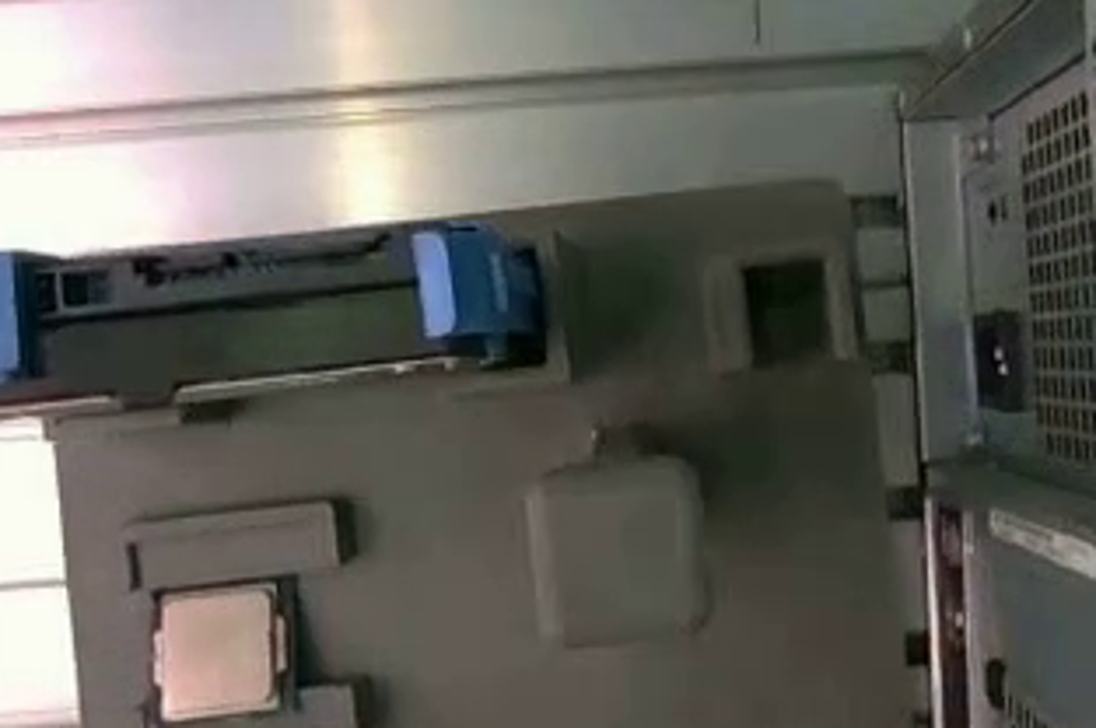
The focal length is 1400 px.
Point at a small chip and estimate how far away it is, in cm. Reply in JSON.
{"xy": [222, 642], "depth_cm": 35.7}
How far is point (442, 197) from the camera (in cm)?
38.0
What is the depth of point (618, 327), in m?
0.371
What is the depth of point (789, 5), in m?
0.384
